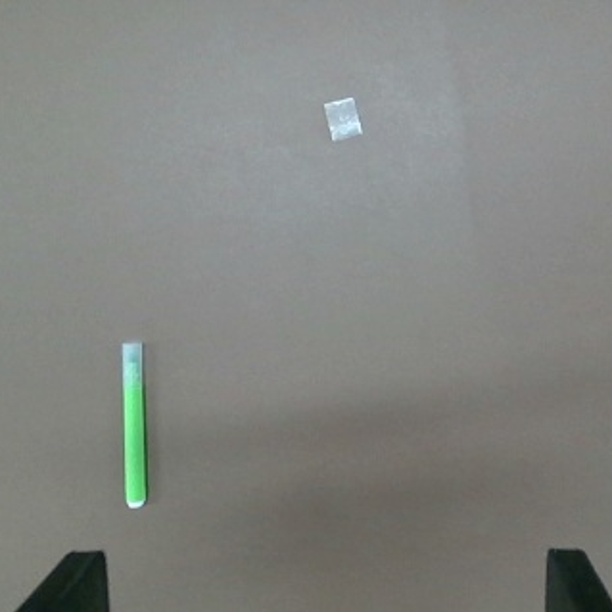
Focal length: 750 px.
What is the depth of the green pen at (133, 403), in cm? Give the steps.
Real span ≈ 13.2 cm
Edges: (132, 342), (136, 507)
Span in the image = √((136 − 132)² + (507 − 342)²) = 165 px
Depth = focal length × real span / span in the image = 750 × 13.2 / 165 = 60.0 cm
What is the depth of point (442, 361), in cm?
59.5
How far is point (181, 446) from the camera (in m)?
0.595
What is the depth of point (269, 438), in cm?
59.6
